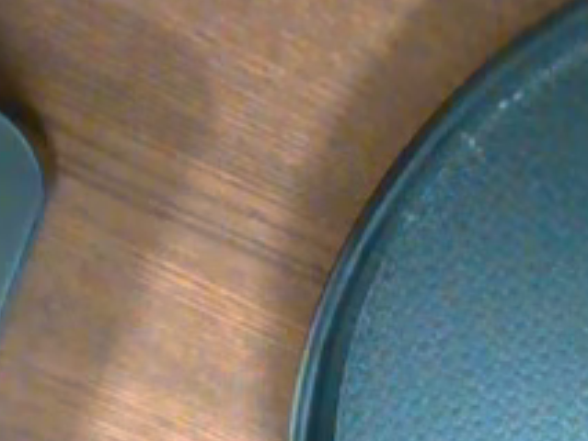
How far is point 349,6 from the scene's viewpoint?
0.953 feet

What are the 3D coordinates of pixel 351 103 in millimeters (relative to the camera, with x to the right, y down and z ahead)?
(20, -38, 295)

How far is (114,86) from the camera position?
296 mm

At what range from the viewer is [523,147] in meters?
0.292

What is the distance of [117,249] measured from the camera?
305mm

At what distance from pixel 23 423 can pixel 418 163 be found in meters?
0.162

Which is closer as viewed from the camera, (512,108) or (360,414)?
(512,108)

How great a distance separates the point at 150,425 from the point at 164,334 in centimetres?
3.4

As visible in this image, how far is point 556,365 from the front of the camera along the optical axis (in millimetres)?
306

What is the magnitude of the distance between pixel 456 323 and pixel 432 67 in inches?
3.41

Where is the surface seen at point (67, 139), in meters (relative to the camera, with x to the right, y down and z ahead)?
(-0.071, -0.025, 0.299)

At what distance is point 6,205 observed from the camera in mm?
300

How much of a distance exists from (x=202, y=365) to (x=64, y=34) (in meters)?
0.115

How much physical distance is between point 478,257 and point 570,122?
54 millimetres

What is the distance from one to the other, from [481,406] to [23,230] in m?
0.165

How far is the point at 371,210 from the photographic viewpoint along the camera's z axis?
0.288 meters

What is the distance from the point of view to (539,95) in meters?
0.288

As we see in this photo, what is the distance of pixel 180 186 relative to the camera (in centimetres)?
30.1

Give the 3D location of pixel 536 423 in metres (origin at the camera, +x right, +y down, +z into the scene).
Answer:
(0.087, 0.073, 0.310)
